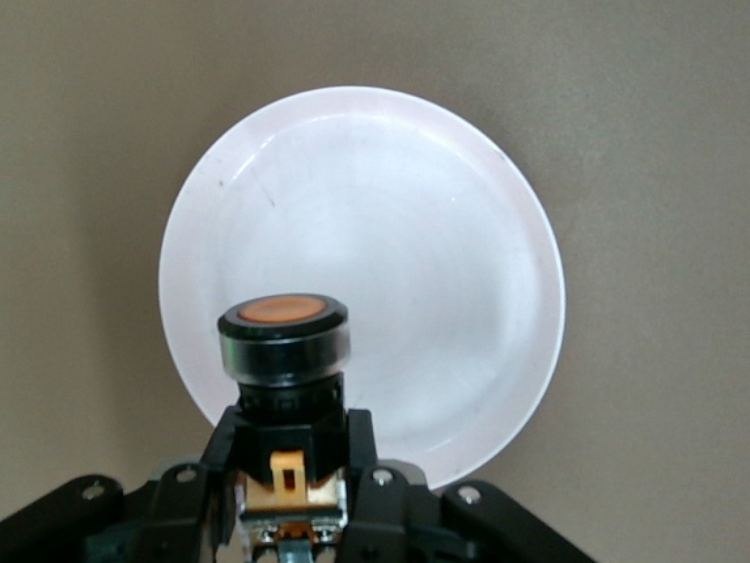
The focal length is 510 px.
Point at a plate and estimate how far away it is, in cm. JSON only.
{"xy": [361, 195], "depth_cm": 22.9}
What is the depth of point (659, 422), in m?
0.211
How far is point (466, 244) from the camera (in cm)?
21.7
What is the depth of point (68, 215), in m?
0.282
